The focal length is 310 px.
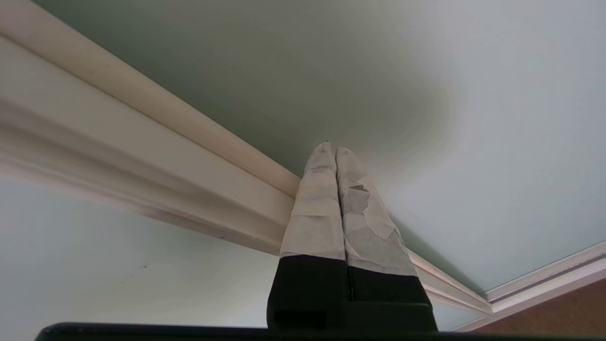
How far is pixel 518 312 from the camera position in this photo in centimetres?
67.9

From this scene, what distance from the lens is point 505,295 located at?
0.639 m
